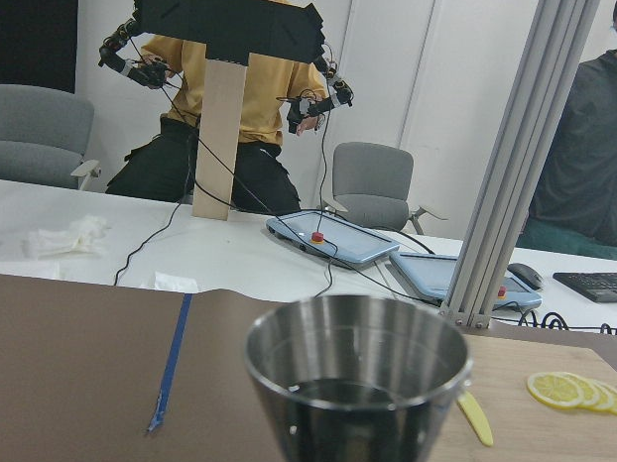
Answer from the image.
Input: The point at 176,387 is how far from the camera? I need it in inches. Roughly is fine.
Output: 18 in
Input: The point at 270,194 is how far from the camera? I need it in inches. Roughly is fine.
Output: 57 in
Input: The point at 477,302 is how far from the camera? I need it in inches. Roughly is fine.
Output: 26 in
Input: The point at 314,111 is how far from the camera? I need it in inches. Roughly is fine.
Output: 51 in
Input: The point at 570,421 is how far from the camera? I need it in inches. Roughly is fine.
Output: 19 in
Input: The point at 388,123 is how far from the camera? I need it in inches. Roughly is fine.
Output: 99 in
